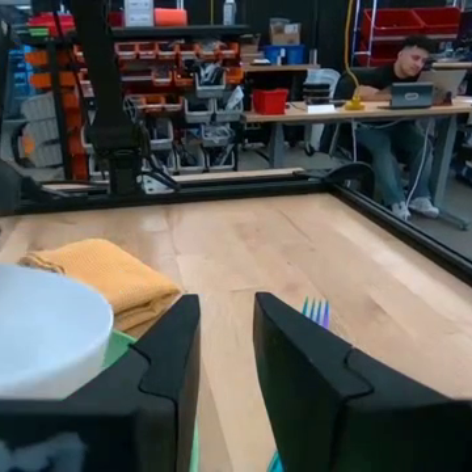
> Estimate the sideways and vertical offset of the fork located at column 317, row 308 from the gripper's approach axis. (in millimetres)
right by 115 millimetres and down by 149 millimetres
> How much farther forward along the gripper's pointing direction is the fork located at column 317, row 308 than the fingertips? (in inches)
10.1 inches
